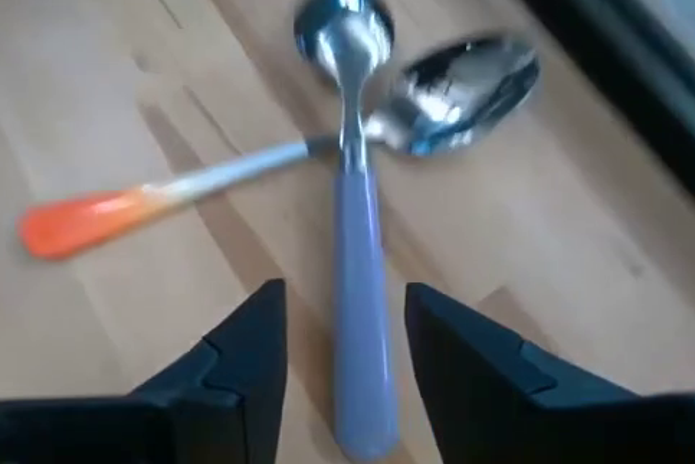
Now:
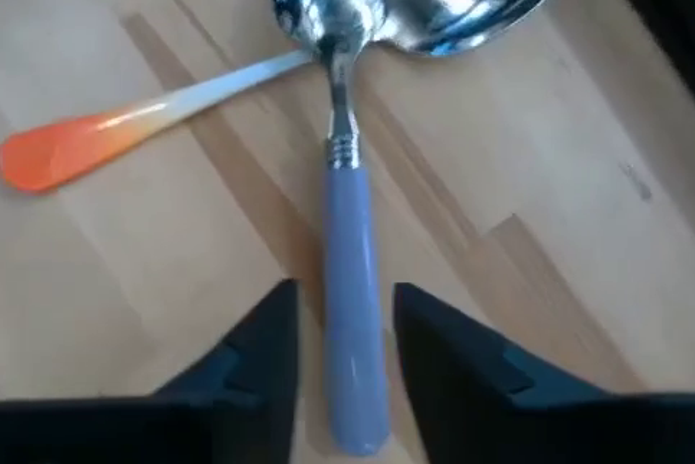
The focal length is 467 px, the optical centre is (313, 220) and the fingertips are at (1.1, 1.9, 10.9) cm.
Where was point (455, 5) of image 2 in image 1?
[433, 112]
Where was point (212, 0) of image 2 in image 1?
[221, 97]
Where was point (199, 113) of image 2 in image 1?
[208, 195]
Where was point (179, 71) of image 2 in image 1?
[190, 158]
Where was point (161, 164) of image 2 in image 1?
[170, 241]
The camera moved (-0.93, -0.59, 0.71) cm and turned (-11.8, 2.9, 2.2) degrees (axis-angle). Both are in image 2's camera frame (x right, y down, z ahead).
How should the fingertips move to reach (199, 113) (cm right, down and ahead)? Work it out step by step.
Same point in image 1: (208, 195)
Lens distortion: small
With the camera's turn undone = (208, 195) rotated by (11.8, -2.9, -2.2) degrees = (176, 100)
Shift in x = 176 - 199 = -23 px
Pixels from centre = 176 - 313 = -137 px
Depth = (focal length * move right - pixels from centre * move ahead) / shift = (467 * (-0.93) - (-137) * 0.71) / (-23) = (-434.31 - (-97.27)) / (-23) = -337.04 / (-23) = 14.7 cm
Right of the camera = (x - centre x) * depth / focal length = (199 - 313) * 14.7 / 467 = -3.6 cm
Down from the camera = (y - centre y) * depth / focal length = (113 - 220) * 14.7 / 467 = -3.4 cm
From the fingertips = (right, down, depth) - fingertips = (-3.6, -3.4, 14.7) - (1.1, 1.9, 10.9) = (-4.7, -5.3, 3.8) cm
Would the fingertips close on that exact spot? no
